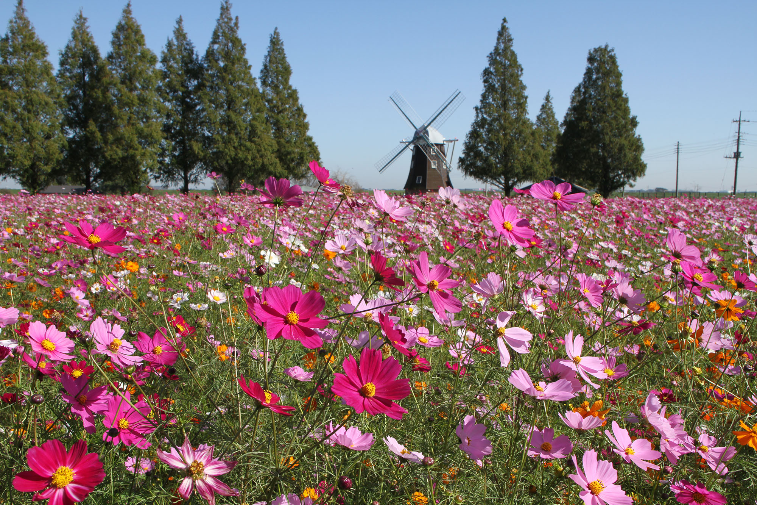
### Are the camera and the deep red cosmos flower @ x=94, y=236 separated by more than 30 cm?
yes

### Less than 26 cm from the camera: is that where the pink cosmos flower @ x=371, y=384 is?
no

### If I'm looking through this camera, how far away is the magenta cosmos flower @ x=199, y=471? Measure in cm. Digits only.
50.2

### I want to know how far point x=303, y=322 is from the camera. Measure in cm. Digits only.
51.0

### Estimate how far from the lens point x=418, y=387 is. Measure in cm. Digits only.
63.6

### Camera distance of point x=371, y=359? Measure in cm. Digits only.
51.4

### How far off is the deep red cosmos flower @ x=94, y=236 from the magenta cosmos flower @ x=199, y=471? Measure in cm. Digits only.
27.1

